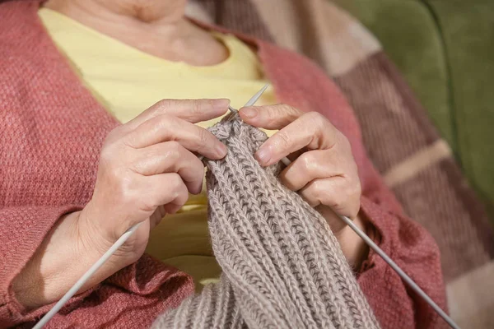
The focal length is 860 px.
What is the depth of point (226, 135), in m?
0.67
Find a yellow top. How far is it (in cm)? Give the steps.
Pixel: (147, 87)
Opposite edges: (53, 11), (219, 272)
Apparent span = √((219 − 53)² + (272 − 11)²) = 309 px
Physical span ≈ 29.3 cm
Depth = focal length × physical span ÷ apparent span = 860 × 29.3 ÷ 309 = 81.5 cm
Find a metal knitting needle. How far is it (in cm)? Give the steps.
Pixel: (373, 244)
Opposite edges: (248, 101), (454, 328)
Apparent span = √((454 − 248)² + (328 − 101)²) = 307 px
Physical span ≈ 24.8 cm
Depth = focal length × physical span ÷ apparent span = 860 × 24.8 ÷ 307 = 69.5 cm
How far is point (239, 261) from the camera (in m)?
0.66
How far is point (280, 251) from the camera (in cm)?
67.1
